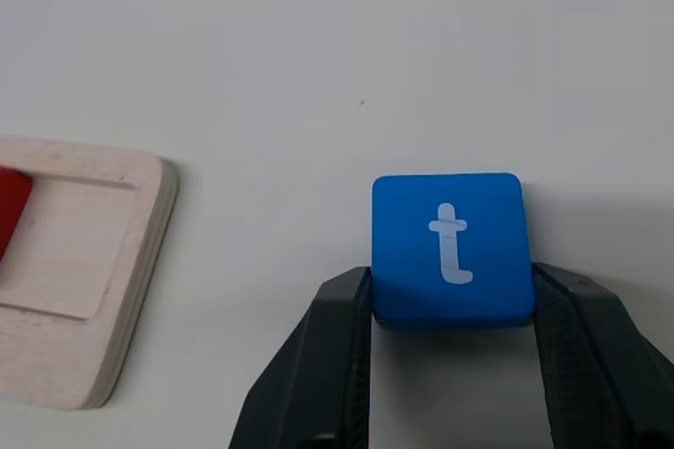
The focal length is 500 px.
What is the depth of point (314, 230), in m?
0.117
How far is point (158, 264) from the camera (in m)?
0.118
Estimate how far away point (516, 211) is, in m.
0.098
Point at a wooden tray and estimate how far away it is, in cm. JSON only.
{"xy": [80, 258], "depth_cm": 11.6}
